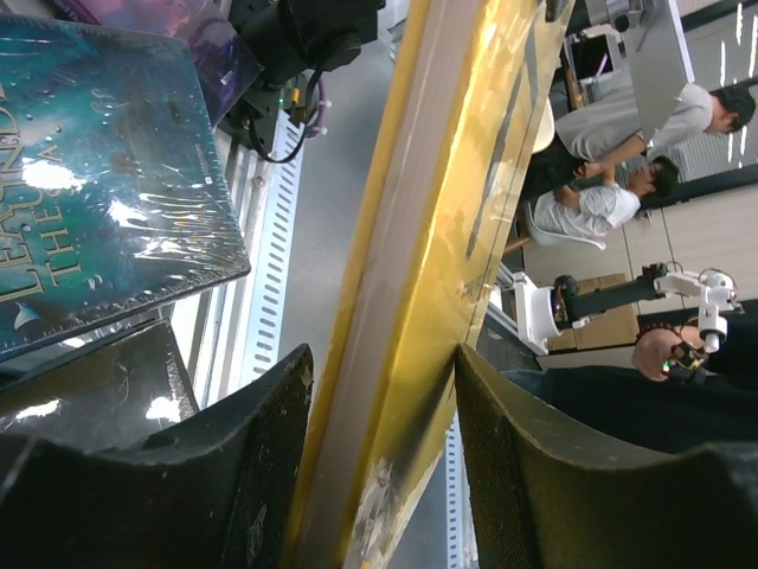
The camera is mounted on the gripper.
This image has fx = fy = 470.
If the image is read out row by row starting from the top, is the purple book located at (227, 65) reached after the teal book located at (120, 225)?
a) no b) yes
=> a
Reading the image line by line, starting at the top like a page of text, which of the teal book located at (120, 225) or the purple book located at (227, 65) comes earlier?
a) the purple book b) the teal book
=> a
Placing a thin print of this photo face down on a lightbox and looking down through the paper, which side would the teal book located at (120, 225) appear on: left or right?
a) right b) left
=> a
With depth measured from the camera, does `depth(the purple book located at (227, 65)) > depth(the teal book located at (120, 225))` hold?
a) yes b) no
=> a
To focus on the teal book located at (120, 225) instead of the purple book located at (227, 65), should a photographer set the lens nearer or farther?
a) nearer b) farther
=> a
